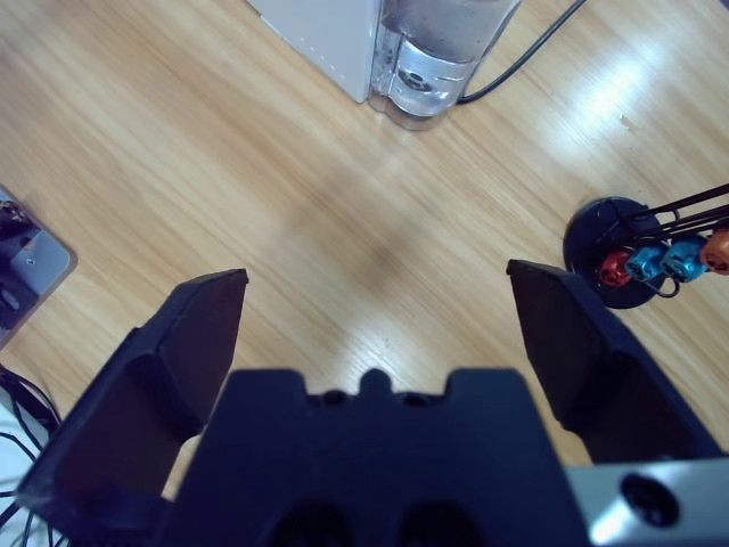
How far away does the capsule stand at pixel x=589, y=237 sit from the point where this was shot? It's 32.5 centimetres away.
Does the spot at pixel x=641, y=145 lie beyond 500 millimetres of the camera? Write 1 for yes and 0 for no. 0
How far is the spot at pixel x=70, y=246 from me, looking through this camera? It's 28.5 centimetres away.
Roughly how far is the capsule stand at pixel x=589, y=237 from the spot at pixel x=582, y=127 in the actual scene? 11.7 centimetres or so.
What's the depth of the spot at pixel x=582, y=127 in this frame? I'd estimate 34.3 centimetres.
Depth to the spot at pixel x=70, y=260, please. It's about 27.8 centimetres away.
